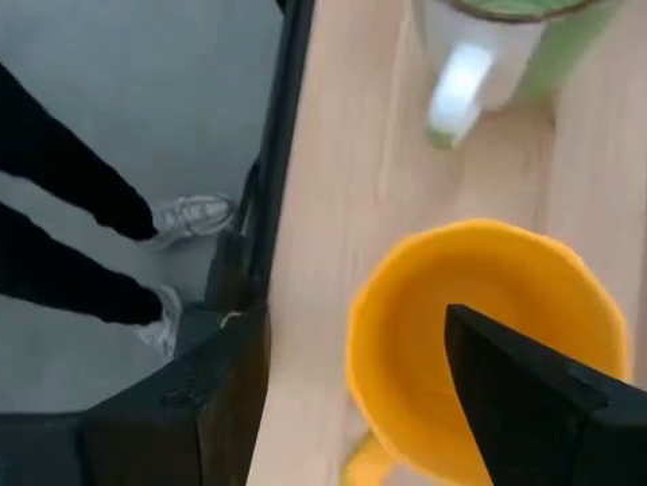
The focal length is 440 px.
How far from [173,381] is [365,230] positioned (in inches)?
7.67

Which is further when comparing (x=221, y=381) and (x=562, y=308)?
(x=562, y=308)

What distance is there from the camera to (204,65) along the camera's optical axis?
130.2cm

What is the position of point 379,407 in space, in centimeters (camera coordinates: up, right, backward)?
(-5.8, 2.0, -15.5)

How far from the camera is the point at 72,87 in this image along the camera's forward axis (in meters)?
1.39

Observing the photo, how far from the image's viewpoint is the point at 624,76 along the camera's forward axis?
23.0 centimetres

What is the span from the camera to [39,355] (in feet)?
3.90

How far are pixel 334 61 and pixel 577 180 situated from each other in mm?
157

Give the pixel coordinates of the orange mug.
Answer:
(419,338)

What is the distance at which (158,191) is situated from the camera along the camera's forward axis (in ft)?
4.13

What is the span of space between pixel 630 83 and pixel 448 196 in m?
0.11

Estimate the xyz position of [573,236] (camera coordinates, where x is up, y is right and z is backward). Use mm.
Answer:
(3, 129, -225)

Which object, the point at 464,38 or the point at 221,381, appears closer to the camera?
the point at 221,381

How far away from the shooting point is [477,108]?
0.662ft

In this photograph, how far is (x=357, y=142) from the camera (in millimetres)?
263

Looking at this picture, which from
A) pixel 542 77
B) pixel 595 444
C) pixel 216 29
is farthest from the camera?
pixel 216 29

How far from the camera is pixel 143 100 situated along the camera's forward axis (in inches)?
52.25

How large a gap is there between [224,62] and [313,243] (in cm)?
119.2
